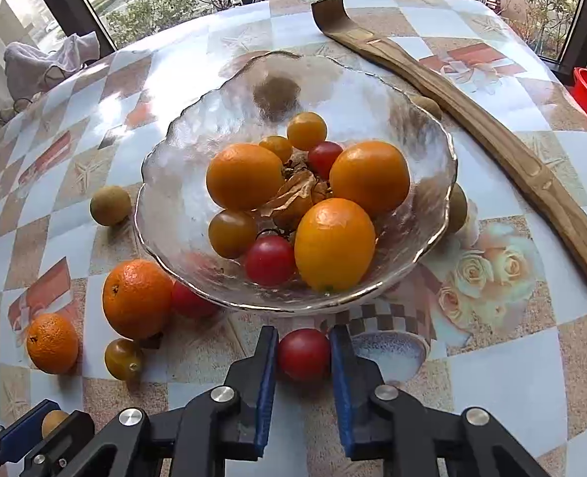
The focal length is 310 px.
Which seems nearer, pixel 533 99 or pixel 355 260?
pixel 355 260

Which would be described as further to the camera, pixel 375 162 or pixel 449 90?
pixel 449 90

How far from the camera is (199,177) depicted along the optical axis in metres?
0.151

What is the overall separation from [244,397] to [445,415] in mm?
58

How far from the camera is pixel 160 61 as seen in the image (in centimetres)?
25.9

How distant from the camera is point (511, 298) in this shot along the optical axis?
0.387 ft

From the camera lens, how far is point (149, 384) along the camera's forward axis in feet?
0.425

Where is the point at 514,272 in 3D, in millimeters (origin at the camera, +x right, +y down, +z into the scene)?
(110, 15, 123)

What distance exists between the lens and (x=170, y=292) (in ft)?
0.432

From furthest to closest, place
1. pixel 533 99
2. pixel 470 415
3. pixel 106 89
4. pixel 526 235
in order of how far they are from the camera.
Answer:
pixel 106 89
pixel 533 99
pixel 526 235
pixel 470 415

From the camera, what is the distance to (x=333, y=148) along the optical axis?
0.144 meters

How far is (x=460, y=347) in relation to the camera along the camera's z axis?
0.114 meters

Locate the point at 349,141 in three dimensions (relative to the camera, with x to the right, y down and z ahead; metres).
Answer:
(0.030, -0.053, 0.157)

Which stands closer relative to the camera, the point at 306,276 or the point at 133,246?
the point at 306,276

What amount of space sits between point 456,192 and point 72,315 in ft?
0.754

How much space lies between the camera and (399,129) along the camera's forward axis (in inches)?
5.23

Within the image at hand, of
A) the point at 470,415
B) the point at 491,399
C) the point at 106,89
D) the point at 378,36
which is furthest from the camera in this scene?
the point at 106,89

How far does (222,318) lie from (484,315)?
0.407 ft

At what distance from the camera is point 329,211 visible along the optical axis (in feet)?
0.375

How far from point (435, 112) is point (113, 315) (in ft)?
0.646

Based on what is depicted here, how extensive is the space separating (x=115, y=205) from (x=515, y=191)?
0.779ft

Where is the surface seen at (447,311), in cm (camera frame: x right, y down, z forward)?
(7.0, 3.2, 12.2)

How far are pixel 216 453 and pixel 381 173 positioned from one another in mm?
113
